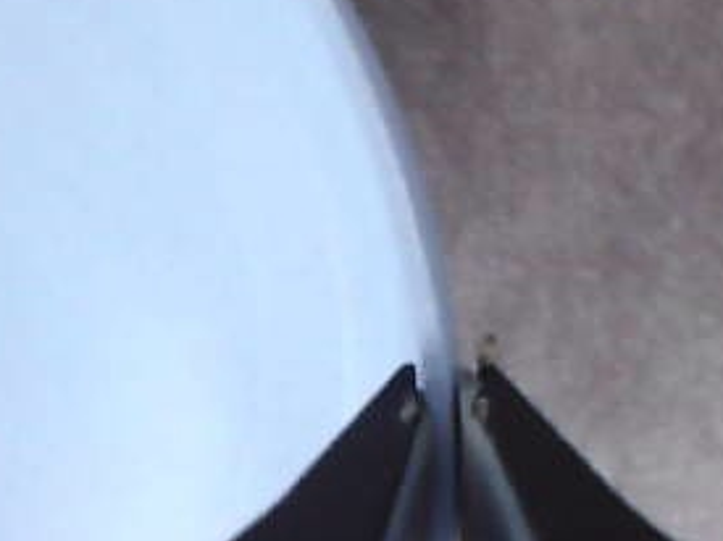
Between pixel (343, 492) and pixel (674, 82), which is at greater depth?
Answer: pixel (674, 82)
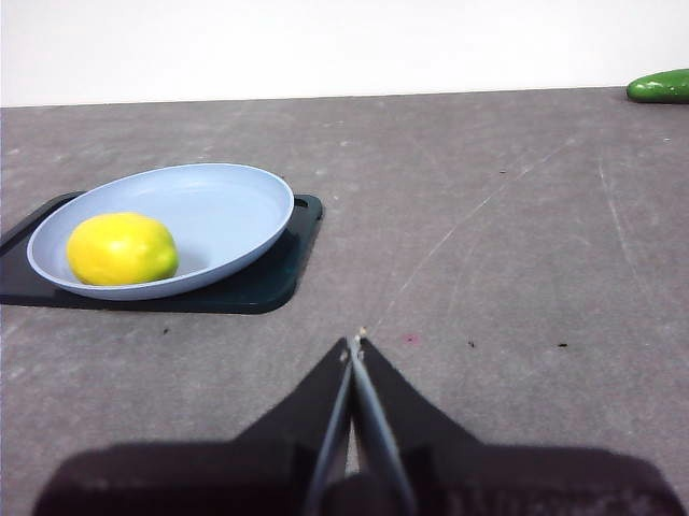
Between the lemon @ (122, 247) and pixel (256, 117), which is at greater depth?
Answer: pixel (256, 117)
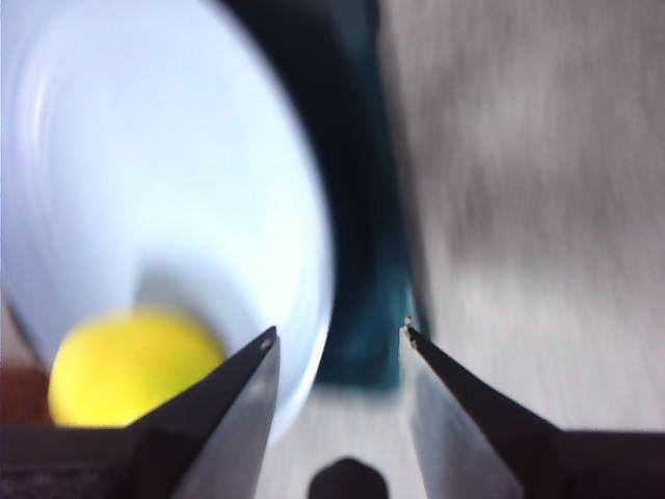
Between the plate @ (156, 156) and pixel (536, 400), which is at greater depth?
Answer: the plate @ (156, 156)
